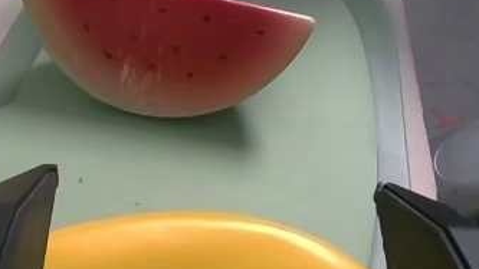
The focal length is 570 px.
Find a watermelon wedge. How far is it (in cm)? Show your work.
Position in the image: (151, 48)
Edge pixels: (35, 20), (276, 77)
Size in the image = √((276 − 35)² + (77 − 20)²) = 248 px
Physical size ≈ 10.9 cm
Distance = focal length × physical size ÷ size in the image = 570 × 10.9 ÷ 248 = 25.1 cm
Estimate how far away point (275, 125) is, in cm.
28.3
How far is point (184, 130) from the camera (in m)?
0.275
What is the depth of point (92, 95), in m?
0.283
